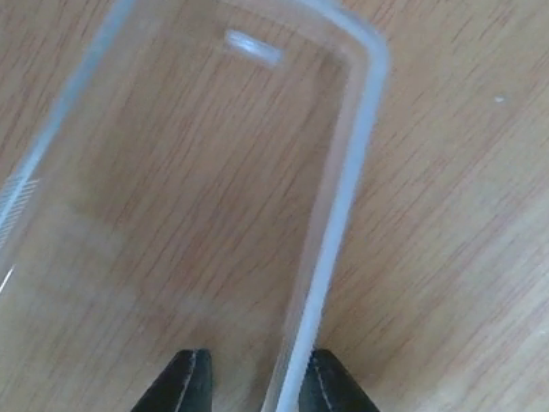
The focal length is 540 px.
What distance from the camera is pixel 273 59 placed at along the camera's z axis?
87mm

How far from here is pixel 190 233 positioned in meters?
0.094

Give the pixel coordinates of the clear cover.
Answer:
(185, 200)

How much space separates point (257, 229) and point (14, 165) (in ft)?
0.151

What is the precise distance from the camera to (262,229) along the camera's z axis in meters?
0.093

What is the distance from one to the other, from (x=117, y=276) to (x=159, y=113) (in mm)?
31

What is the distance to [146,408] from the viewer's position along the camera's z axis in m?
0.069

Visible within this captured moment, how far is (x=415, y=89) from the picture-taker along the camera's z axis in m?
0.086

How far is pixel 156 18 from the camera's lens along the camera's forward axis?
88 millimetres

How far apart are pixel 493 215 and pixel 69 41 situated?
0.077 meters

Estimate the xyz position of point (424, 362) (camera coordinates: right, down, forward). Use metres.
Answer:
(0.026, 0.027, 0.095)

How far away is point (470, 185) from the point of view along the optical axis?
88mm

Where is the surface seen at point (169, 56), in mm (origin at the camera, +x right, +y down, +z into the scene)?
(-18, -25, 89)

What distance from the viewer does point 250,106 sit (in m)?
0.089
